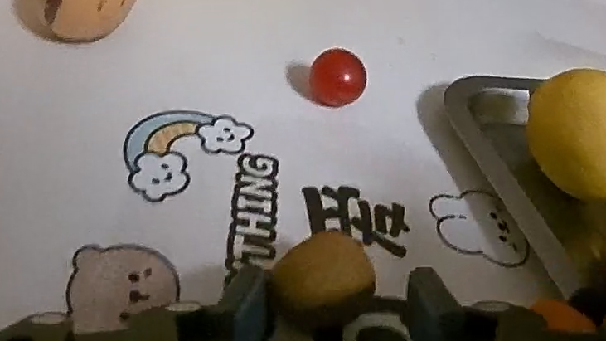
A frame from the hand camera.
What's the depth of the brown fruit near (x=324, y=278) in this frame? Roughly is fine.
~15 centimetres.
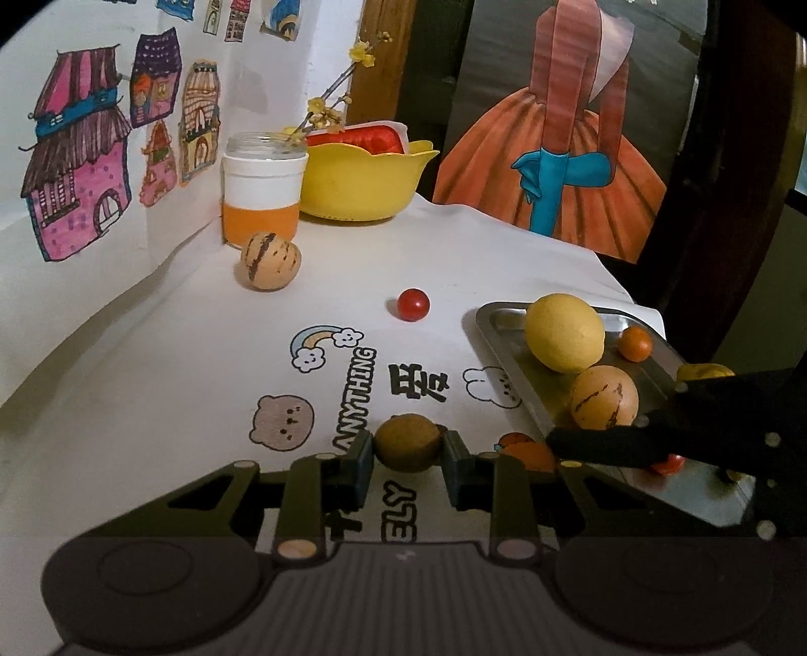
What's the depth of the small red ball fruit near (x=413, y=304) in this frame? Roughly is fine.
~27 centimetres.
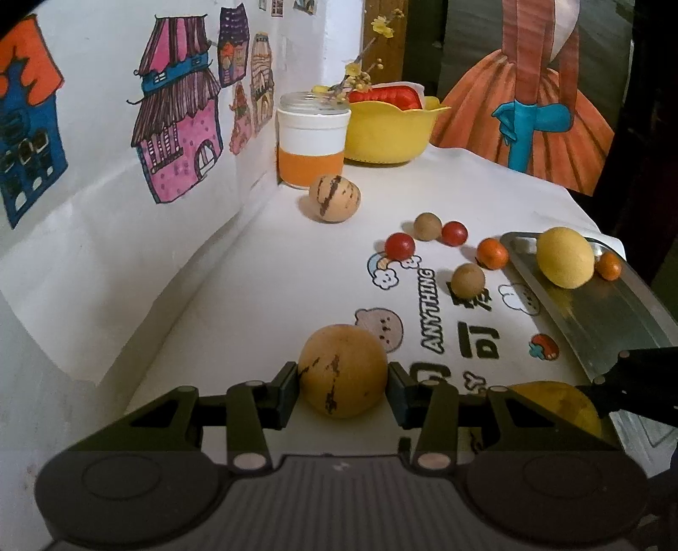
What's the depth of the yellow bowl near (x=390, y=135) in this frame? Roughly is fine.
~37 centimetres.
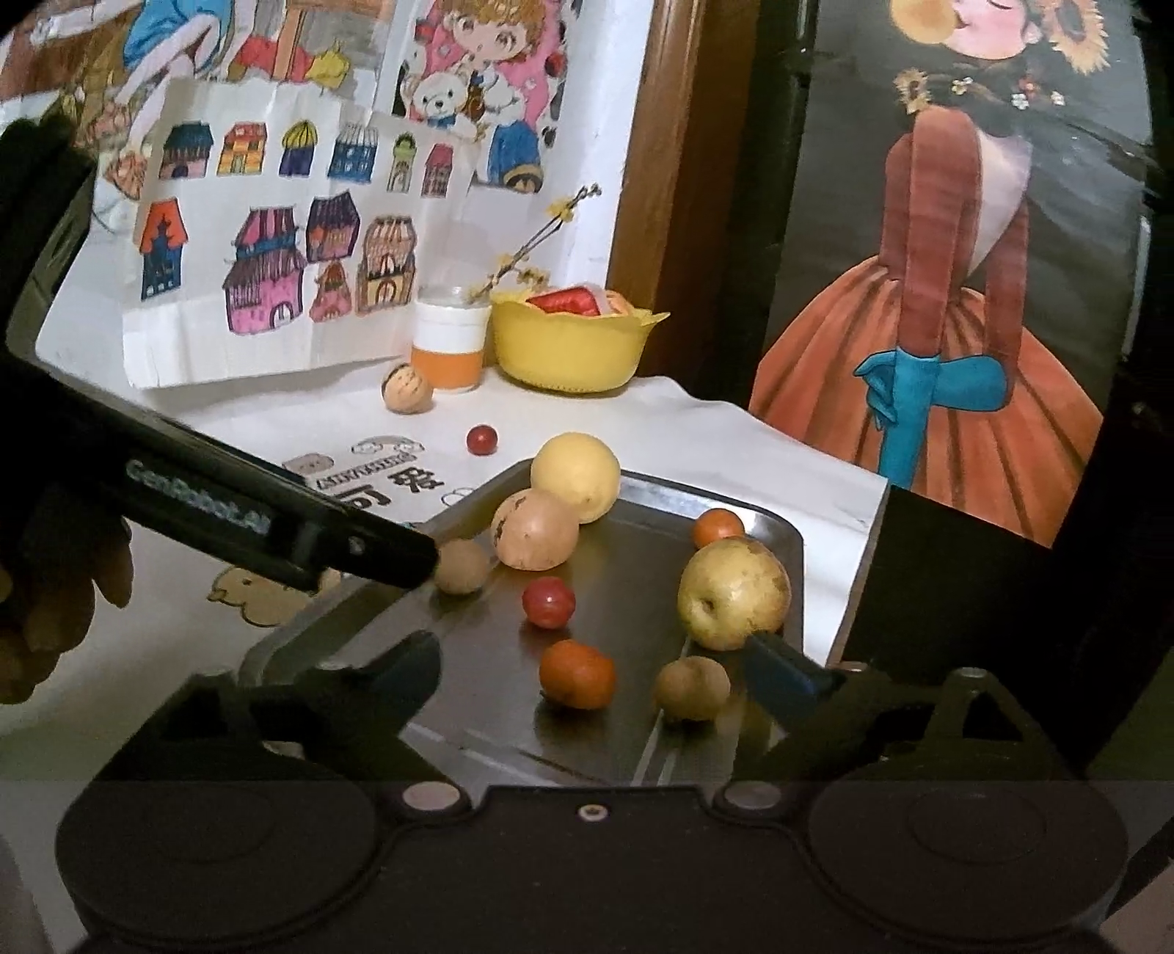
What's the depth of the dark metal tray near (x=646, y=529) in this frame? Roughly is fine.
~35 centimetres.
